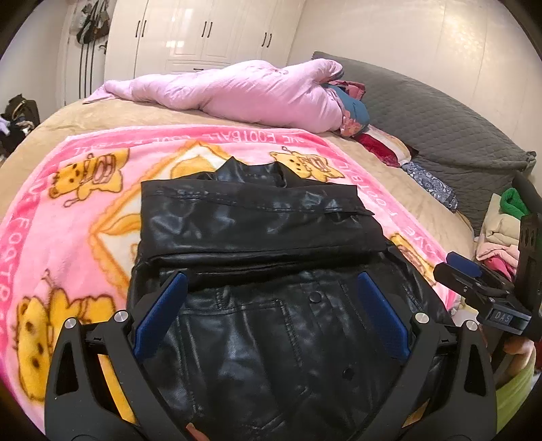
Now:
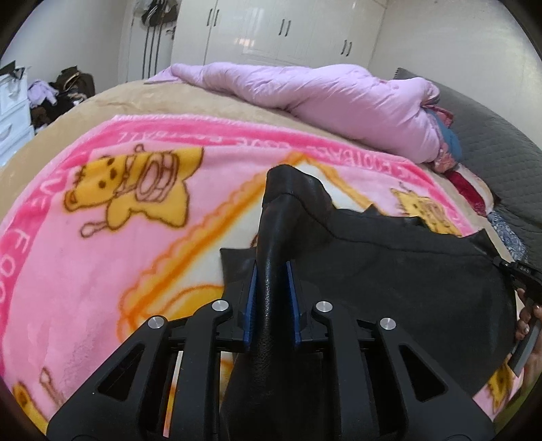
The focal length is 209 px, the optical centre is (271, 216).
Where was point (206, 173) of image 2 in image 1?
[131, 163]
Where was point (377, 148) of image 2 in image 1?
[274, 125]
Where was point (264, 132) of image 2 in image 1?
[172, 131]
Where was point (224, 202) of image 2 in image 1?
[141, 176]
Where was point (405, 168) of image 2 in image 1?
[292, 136]
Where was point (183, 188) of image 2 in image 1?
[119, 173]
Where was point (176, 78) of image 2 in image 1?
[110, 95]
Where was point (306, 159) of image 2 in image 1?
[198, 143]
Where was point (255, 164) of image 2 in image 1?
[162, 152]
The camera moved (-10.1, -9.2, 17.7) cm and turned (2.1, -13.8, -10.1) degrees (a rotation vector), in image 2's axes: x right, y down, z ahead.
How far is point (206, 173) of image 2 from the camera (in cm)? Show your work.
Match in image 1: (131, 163)
Lens distortion: too large to triangulate
Depth: about 29.9 cm
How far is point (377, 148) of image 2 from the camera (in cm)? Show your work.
Match in image 1: (274, 125)
Lens distortion: too large to triangulate
Depth: about 68.3 cm
